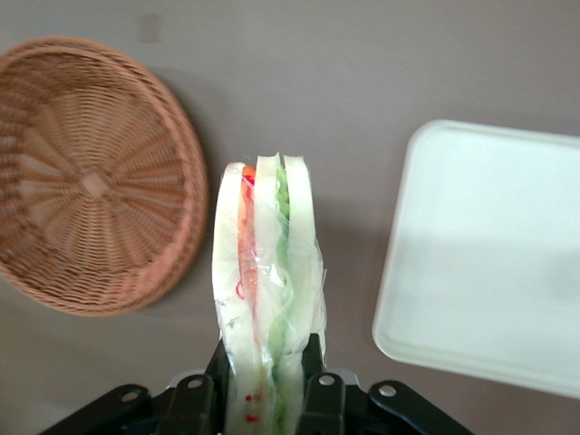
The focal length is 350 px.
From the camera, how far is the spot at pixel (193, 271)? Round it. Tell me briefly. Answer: Close to 0.42 m.
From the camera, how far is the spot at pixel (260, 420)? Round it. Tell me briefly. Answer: Close to 0.13 m.
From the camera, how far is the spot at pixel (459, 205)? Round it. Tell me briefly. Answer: Close to 0.37 m.
